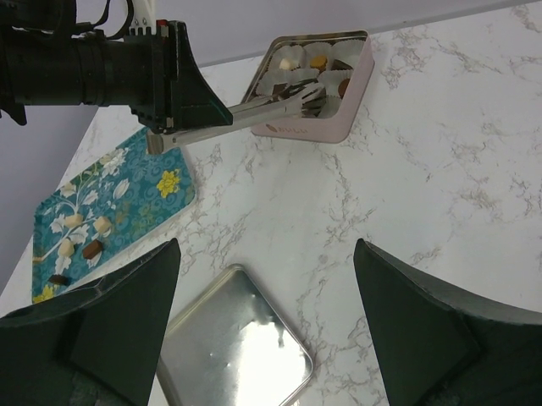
1. what depth is the spot at pixel 398,214 at
Measure in millimeters.
About 424 mm
2. Estimate depth: the spot at pixel 485,166. Measure in millimeters.
About 407 mm
3. The spot at pixel 37,196 and the spot at pixel 166,53: which is further from the camera?
The spot at pixel 37,196
4. Estimate the distance between the camera and the spot at pixel 397,355. Measure in millimeters.
About 100 mm
5. What's the range from the camera to the spot at pixel 58,64, in millimeters?
About 254 mm
